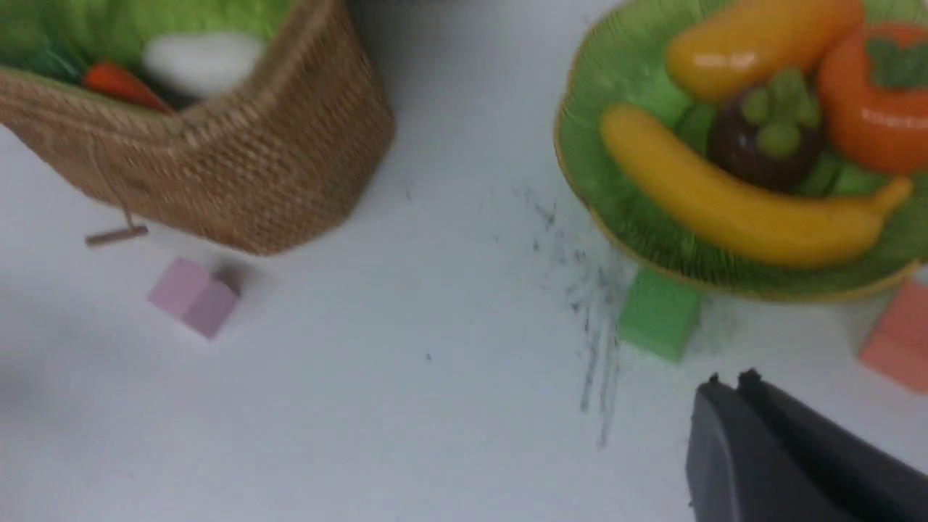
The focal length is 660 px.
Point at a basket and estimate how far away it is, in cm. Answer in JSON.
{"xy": [246, 169], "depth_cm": 39.2}
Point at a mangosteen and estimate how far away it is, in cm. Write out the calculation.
Pixel: (768, 129)
Endpoints: (742, 94), (799, 183)
Size in the image = √((799 − 742)² + (183 − 94)²) = 106 px
Actual size ≈ 6.1 cm
Depth = focal length × actual size ÷ size in the image = 660 × 6.1 ÷ 106 = 38.0 cm
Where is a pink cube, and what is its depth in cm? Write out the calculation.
Pixel: (191, 296)
Endpoints: (162, 275), (226, 317)
Size in the image = √((226 − 162)² + (317 − 275)²) = 77 px
Actual size ≈ 4.9 cm
Depth = focal length × actual size ÷ size in the image = 660 × 4.9 ÷ 77 = 42.0 cm
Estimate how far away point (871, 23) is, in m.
0.413
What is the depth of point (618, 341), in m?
0.390
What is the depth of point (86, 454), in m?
0.423
